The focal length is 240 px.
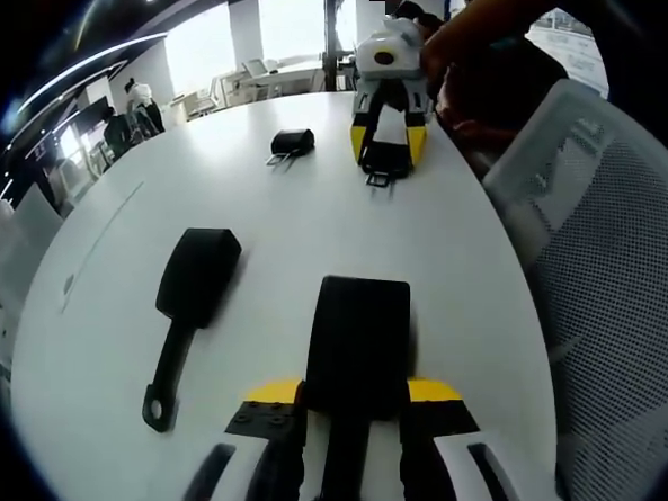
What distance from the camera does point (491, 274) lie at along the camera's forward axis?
15.7cm

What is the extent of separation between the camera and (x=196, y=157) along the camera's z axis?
0.37m

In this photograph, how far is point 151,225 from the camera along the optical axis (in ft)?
0.80

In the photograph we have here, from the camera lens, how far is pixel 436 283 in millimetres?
157

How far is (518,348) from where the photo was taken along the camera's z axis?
0.377 feet

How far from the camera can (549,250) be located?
15.2cm

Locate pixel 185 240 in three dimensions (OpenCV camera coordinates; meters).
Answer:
(-0.120, -0.010, 0.166)

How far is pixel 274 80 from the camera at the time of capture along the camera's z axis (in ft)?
5.18

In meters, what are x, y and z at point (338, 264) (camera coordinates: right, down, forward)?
(0.003, 0.010, 0.176)

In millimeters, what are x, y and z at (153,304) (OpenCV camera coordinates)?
(-162, 44, 164)

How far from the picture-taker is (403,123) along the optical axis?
14.75 inches

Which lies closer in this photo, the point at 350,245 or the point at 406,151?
the point at 350,245

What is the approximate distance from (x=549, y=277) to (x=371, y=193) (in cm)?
19.2

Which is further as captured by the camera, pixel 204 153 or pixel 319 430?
pixel 204 153

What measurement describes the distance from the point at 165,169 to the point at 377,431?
520 millimetres

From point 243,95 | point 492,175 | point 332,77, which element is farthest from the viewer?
point 243,95

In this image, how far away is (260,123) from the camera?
1.443 feet

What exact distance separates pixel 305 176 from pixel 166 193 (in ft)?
0.75

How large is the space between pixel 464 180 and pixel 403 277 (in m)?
0.17

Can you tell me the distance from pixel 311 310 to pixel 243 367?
0.193ft

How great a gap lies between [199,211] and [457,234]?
0.886 feet

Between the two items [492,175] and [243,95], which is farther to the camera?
[243,95]

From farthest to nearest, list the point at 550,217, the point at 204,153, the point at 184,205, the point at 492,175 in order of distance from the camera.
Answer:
the point at 204,153 → the point at 184,205 → the point at 492,175 → the point at 550,217
